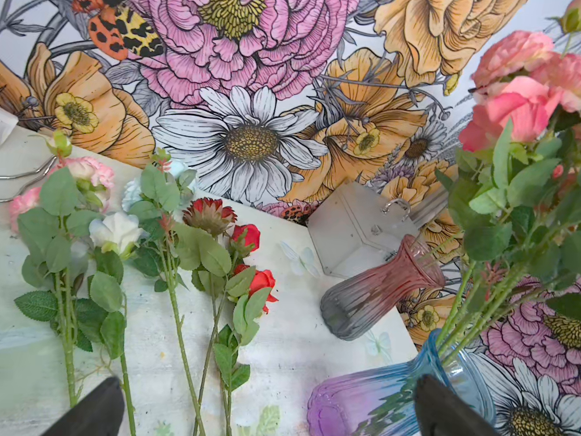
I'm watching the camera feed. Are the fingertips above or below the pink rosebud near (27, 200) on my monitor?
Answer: Below
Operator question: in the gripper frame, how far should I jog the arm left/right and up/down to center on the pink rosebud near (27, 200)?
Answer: 0.270m left; 0.036m down
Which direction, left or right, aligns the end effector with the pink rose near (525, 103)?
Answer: Right
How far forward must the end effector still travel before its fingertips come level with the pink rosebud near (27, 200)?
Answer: Around 0.242m
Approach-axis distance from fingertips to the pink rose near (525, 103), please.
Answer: Around 0.233m
